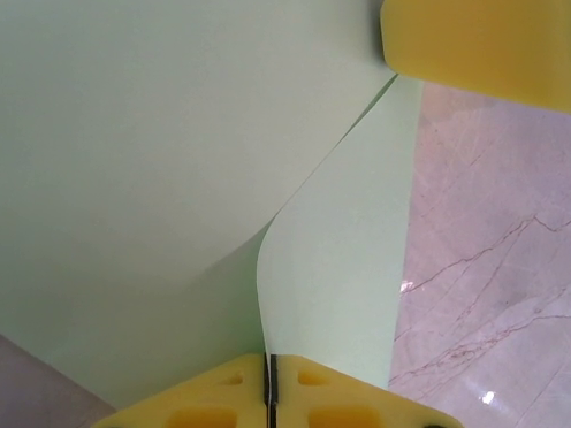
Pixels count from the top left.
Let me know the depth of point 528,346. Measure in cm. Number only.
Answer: 15.8
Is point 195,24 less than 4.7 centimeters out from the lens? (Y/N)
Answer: N
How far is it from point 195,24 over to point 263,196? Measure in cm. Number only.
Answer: 3.3
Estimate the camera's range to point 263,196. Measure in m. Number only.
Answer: 0.087
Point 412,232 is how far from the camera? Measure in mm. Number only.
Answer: 113
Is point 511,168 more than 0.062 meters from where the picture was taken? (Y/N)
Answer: Y
